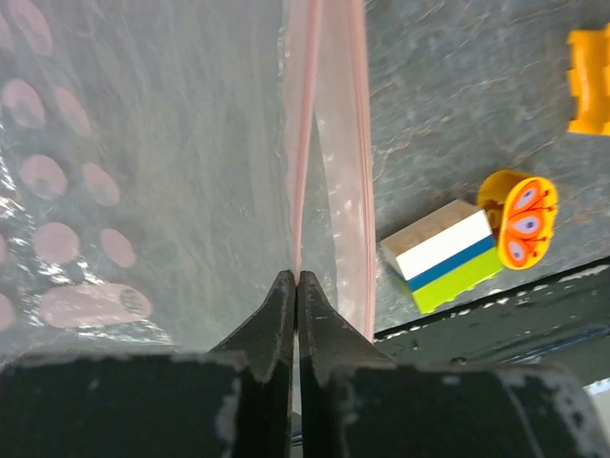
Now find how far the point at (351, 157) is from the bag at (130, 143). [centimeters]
around 13.7 centimetres
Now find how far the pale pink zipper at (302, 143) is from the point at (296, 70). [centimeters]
around 4.5 centimetres
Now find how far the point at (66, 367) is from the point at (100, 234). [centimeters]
around 24.5 centimetres
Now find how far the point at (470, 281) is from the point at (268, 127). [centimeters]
around 16.7 centimetres
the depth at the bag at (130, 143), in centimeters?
around 24.2 centimetres
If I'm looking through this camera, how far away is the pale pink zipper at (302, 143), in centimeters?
around 27.0 centimetres
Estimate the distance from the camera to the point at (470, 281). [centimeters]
around 27.5 centimetres
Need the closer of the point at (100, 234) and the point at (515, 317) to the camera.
the point at (100, 234)
